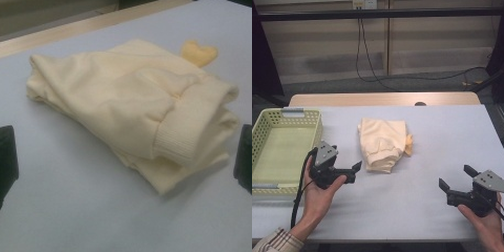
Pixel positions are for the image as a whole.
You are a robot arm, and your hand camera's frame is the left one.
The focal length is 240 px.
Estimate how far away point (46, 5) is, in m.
1.450
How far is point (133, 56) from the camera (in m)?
0.280
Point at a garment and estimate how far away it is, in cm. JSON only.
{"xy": [132, 98], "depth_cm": 19.0}
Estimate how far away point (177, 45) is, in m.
0.372
